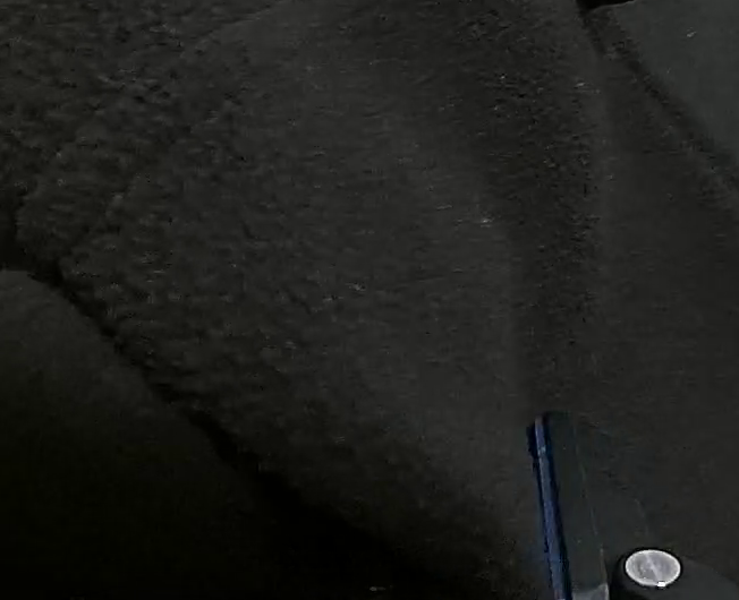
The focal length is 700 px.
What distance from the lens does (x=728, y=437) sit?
159 millimetres

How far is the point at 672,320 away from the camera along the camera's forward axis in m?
0.16

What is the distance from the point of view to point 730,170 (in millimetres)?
177

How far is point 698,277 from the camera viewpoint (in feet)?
0.54

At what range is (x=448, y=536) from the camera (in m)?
0.07

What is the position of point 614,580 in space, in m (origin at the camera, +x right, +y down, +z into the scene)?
(0.025, 0.031, 0.069)

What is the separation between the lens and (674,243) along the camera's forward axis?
0.540 ft

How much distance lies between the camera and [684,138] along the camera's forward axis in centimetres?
17.2

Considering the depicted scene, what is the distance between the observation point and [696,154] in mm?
173

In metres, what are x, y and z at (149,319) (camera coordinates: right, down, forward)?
(-0.020, 0.002, 0.061)

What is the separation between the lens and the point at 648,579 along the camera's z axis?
67 millimetres

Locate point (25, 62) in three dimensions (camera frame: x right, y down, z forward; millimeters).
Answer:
(-35, -22, 61)
